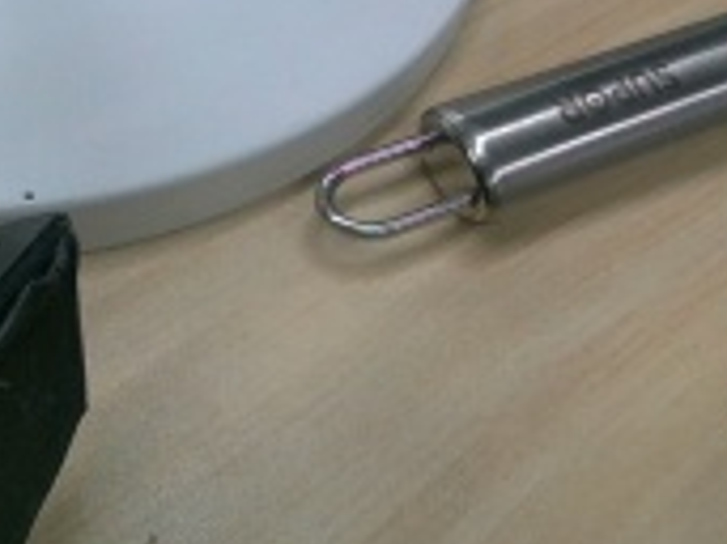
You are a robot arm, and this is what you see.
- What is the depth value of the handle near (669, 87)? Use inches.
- 6.1 inches
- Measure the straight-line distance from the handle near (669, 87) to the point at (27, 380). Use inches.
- 4.6 inches
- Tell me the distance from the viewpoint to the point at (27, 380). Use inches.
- 3.2 inches
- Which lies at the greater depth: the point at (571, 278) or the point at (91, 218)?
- the point at (571, 278)
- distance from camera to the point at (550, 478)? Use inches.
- 5.1 inches
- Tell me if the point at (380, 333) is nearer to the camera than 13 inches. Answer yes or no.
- yes
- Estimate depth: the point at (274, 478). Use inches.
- 4.8 inches
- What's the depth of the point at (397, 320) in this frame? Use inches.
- 5.4 inches
